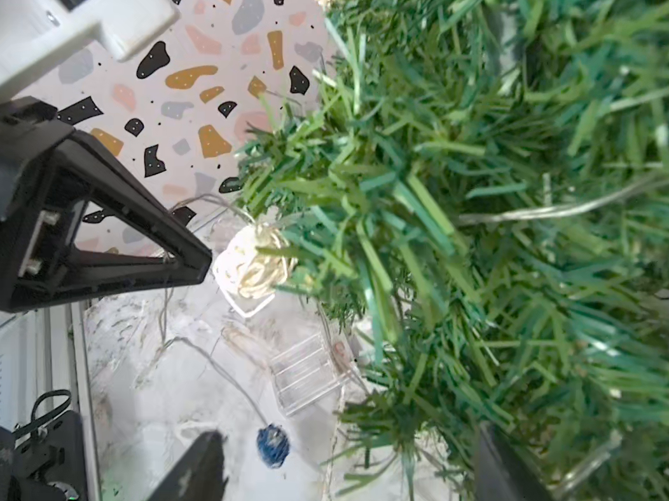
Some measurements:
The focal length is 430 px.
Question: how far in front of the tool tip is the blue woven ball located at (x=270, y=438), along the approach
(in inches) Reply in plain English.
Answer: 7.5 inches forward.

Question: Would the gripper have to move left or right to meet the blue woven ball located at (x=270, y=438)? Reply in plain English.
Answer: The answer is left.

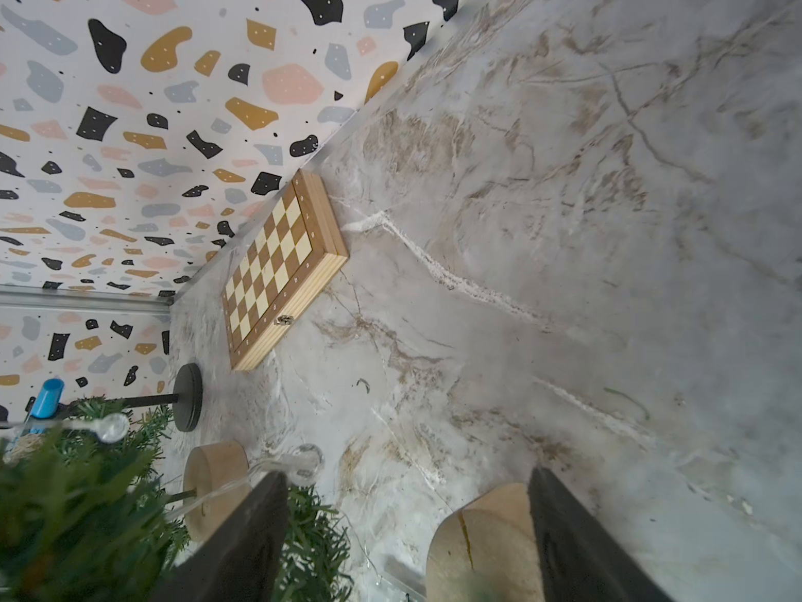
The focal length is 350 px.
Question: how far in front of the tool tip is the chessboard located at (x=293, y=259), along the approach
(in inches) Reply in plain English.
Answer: 11.8 inches forward.

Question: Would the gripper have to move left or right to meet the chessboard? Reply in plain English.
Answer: The answer is left.

